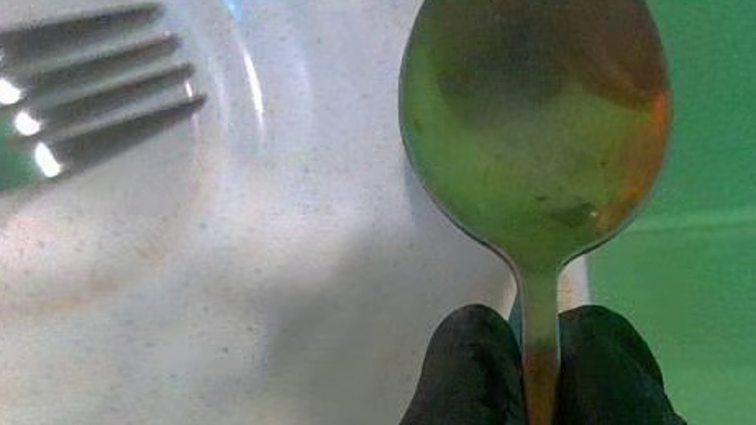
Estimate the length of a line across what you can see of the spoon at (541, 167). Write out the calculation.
True size ≈ 4.3 cm
Opposite edges: (444, 211), (669, 111)
Size in pixels = sqrt((669 - 444)^2 + (211 - 111)^2) = 246 px
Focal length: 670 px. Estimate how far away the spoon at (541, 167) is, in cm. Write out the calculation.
Distance from the camera = focal length * true size / size in pixels = 670 * 4.3 / 246 = 11.7 cm
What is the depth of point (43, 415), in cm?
11.7
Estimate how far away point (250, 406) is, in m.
0.13
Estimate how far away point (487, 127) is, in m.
0.11
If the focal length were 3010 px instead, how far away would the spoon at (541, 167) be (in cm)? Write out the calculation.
Distance from the camera = focal length * true size / size in pixels = 3010 * 4.3 / 246 = 52.6 cm
